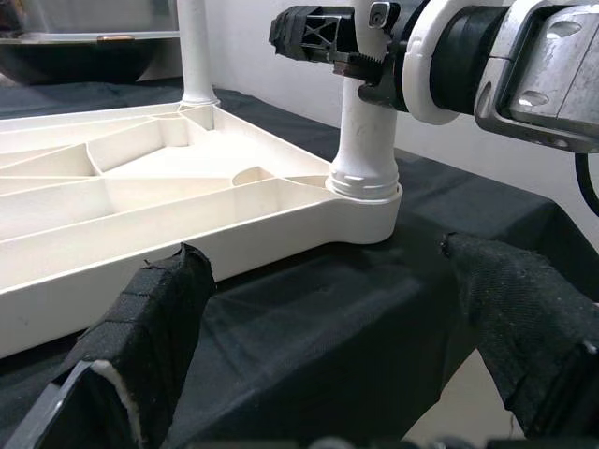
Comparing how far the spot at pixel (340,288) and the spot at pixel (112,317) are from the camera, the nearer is the spot at pixel (112,317).
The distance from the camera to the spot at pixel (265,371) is 19cm.
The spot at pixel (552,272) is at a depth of 7cm.
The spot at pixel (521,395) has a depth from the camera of 7cm.
